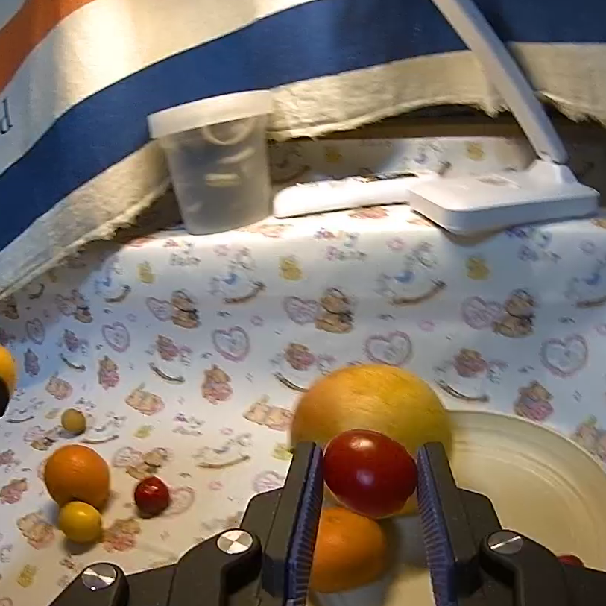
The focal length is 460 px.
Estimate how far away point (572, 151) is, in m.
0.309
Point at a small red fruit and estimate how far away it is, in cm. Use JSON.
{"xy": [151, 495], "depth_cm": 26.6}
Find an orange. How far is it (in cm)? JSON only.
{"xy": [77, 472], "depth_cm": 25.1}
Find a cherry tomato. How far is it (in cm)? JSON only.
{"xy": [370, 475], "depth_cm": 11.4}
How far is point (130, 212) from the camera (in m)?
0.336
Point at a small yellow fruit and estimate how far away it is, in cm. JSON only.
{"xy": [80, 522], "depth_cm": 23.4}
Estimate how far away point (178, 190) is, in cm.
34.0
